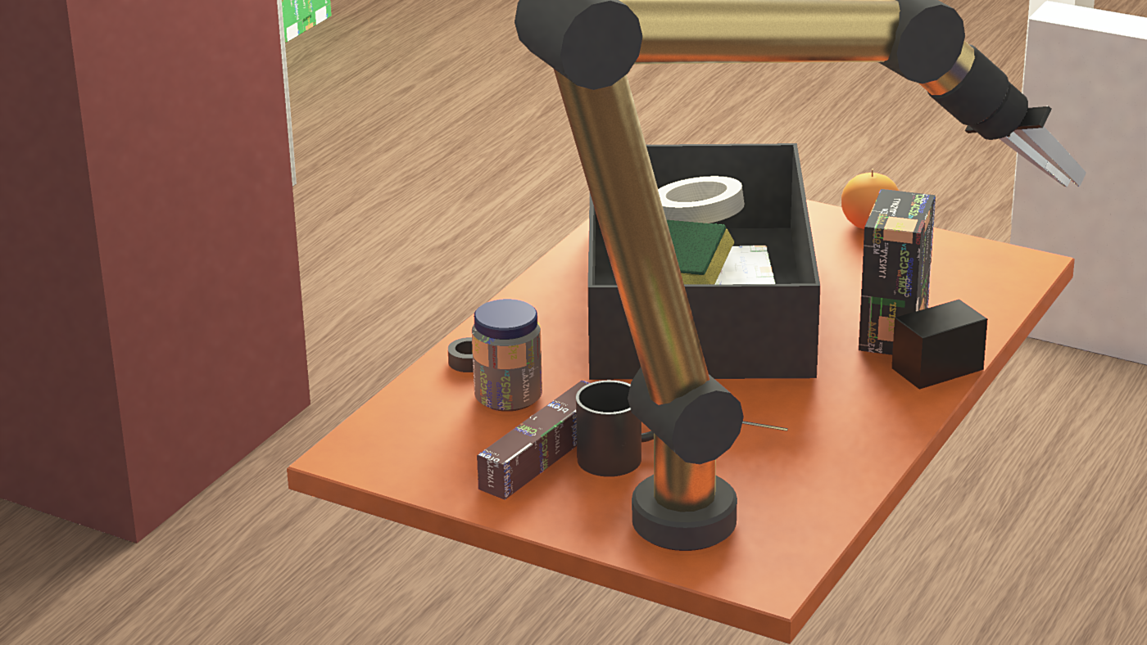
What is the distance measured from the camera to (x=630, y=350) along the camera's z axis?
2.630m

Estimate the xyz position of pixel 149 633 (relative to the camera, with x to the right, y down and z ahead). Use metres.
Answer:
(-0.683, 0.501, 3.732)

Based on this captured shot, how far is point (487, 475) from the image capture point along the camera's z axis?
243.4 centimetres

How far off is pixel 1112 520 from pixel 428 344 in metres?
1.370

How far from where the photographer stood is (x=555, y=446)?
2.487 m

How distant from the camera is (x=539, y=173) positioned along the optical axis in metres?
5.217

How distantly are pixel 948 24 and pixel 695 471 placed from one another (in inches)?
20.06

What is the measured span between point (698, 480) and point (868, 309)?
1.425 feet

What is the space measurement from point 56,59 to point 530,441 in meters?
1.414

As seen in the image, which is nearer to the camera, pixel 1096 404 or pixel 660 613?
pixel 660 613

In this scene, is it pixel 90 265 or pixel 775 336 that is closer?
pixel 775 336

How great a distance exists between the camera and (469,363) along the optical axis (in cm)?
266.3

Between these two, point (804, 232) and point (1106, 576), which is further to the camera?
point (1106, 576)

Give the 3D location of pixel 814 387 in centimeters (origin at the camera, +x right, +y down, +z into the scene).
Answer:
(27.3, 7.4, 262.7)

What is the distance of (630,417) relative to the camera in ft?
8.020

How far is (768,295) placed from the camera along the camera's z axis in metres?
2.593

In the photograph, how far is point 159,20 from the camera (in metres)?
3.678
